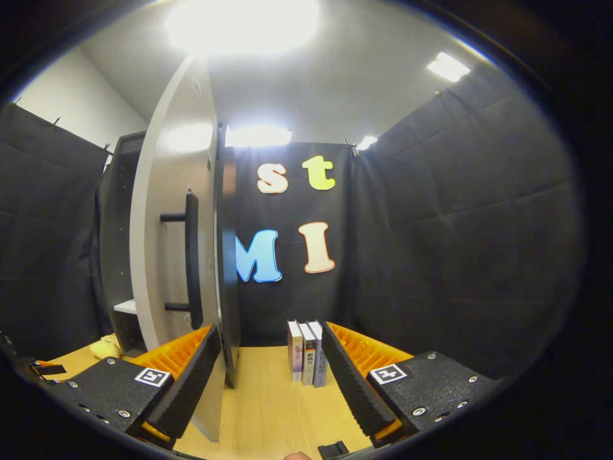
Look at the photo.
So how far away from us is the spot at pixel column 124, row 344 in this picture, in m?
0.349 metres
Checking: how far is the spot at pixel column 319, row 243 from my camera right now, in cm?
105.6 centimetres
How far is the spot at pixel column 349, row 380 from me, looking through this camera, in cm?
7.8 centimetres
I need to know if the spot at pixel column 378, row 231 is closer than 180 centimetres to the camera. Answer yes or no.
yes
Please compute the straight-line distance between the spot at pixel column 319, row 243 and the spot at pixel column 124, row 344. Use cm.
100.3 centimetres
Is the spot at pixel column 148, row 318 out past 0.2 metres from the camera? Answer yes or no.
no
